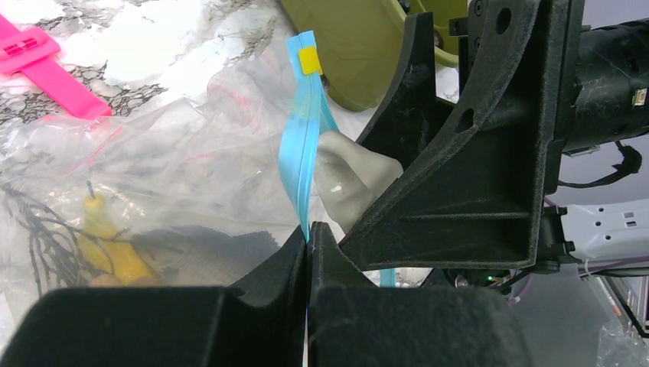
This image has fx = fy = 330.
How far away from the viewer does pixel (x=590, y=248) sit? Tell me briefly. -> Roughly 398 mm.
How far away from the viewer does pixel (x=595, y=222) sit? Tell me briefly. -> Roughly 398 mm.
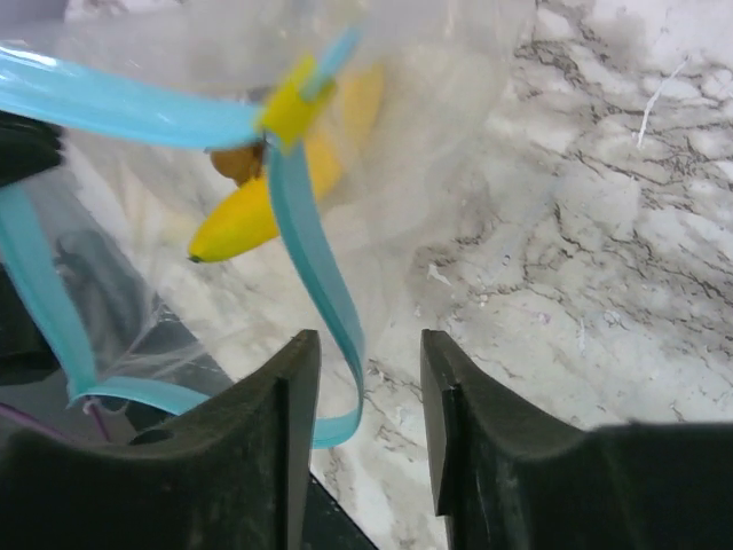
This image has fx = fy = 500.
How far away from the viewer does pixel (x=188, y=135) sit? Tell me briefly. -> Roughly 99 mm.
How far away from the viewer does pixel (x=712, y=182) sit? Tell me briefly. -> Roughly 210 mm.
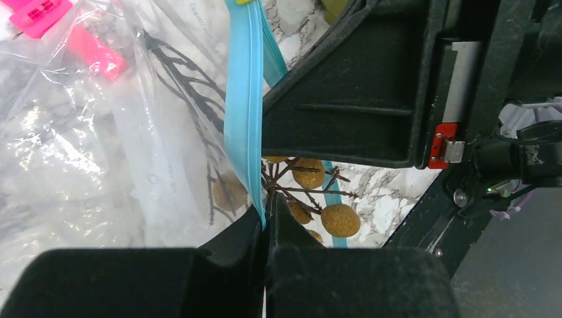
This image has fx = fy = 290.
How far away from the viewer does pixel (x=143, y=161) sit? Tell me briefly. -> Roughly 294 mm.
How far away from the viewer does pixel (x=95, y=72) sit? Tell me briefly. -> Roughly 287 mm.
